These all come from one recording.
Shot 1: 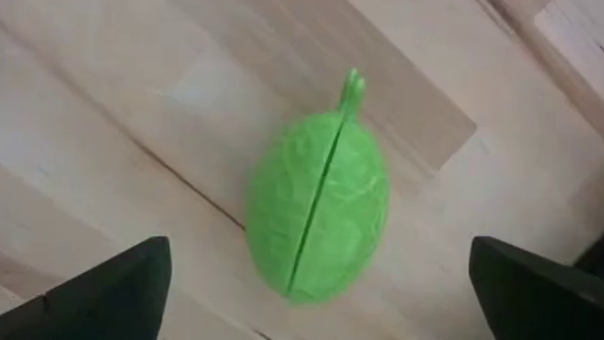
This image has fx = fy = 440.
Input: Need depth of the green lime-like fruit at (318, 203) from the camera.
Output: Approximately 14 centimeters
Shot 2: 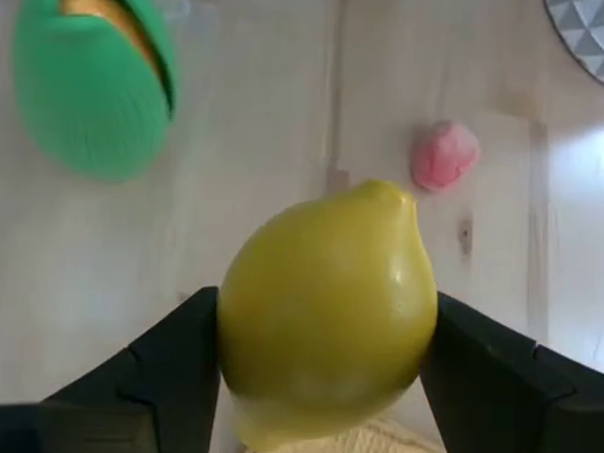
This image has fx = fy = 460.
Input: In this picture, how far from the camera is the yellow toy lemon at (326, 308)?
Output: Approximately 8 centimeters
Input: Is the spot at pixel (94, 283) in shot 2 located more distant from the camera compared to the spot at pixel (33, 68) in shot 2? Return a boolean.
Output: True
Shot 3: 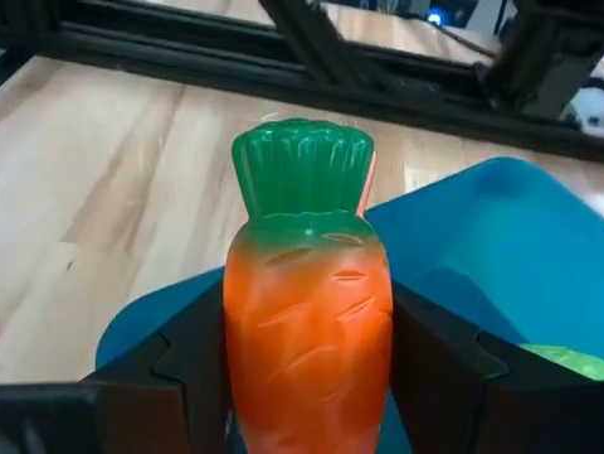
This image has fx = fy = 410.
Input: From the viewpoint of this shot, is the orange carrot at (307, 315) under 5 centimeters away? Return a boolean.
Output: False
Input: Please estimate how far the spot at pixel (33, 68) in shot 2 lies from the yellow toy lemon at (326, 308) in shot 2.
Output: Approximately 9 centimeters
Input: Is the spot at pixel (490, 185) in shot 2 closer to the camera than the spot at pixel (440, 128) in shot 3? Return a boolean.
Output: True
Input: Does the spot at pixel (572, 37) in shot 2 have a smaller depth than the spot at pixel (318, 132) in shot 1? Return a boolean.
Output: False
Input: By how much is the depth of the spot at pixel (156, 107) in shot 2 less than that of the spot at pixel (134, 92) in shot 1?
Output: 3 centimeters
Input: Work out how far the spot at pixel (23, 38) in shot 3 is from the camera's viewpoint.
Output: Approximately 27 centimeters
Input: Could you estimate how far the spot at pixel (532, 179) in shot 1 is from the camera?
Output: Approximately 19 centimeters
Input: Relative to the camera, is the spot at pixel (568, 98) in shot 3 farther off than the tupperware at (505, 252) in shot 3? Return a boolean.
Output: True
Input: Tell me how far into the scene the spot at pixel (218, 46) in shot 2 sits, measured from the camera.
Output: Approximately 20 centimeters
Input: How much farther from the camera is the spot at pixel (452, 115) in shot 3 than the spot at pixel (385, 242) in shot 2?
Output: 21 centimeters
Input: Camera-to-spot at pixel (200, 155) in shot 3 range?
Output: Approximately 25 centimeters
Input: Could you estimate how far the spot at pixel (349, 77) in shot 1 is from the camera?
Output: Approximately 17 centimeters
